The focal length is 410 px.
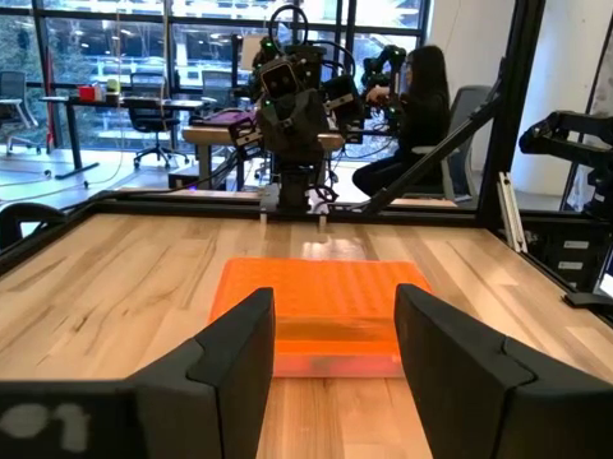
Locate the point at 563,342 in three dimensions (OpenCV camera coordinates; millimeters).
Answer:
(270, 119, 432)

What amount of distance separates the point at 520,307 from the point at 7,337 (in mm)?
554

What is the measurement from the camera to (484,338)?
7.4 centimetres

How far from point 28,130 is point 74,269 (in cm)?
471.6

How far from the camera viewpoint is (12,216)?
24.29 inches

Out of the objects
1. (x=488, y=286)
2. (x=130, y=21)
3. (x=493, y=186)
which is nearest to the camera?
(x=488, y=286)

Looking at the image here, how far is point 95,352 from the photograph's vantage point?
37.3 centimetres

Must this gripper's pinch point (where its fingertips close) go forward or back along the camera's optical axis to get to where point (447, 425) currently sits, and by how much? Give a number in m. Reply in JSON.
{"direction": "back", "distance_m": 0.032}

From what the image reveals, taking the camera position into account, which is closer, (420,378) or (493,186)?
(420,378)

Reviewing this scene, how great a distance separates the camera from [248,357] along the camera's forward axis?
73 millimetres

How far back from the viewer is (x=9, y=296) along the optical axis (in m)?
0.459

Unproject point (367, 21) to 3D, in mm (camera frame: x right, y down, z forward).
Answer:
(582, -2012, 3994)

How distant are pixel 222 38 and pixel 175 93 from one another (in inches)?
28.13

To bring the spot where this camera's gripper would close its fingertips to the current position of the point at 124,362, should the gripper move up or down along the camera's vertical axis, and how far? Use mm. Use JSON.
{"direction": "down", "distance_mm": 98}

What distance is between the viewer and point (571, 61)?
3502mm

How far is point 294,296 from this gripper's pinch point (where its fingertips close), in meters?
0.256

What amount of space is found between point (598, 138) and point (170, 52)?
4064 millimetres

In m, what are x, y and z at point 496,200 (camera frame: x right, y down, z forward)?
(0.346, -0.053, 0.758)

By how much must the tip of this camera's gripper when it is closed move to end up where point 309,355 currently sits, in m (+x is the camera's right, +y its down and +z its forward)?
(-0.006, 0.082, 0.227)

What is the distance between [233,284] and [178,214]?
42.2 centimetres

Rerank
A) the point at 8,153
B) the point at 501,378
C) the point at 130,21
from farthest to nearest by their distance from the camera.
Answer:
the point at 8,153 > the point at 130,21 > the point at 501,378

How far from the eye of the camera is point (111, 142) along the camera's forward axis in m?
4.240

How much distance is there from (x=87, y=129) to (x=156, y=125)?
2.822 feet

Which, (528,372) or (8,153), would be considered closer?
(528,372)

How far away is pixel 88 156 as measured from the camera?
4.251m

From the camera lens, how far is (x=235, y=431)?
0.066m

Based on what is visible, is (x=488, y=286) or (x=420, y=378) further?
(x=488, y=286)
